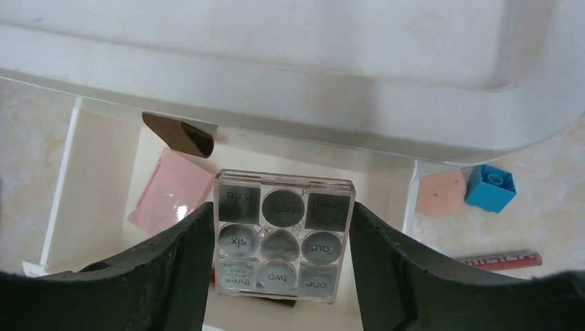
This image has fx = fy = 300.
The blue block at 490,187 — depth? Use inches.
10.6 inches
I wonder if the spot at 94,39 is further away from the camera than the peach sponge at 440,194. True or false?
false
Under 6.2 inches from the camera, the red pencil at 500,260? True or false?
false
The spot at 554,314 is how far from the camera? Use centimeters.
3.8 centimeters
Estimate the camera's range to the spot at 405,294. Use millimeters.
76 millimeters
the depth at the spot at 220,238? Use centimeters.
13.3 centimeters
